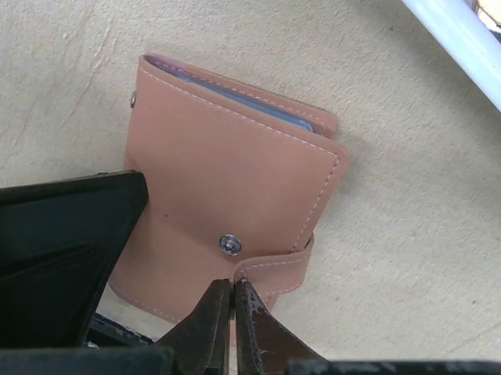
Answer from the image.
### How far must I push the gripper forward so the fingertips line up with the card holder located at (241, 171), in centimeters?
3.3 cm.

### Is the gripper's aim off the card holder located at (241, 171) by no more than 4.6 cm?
Yes.

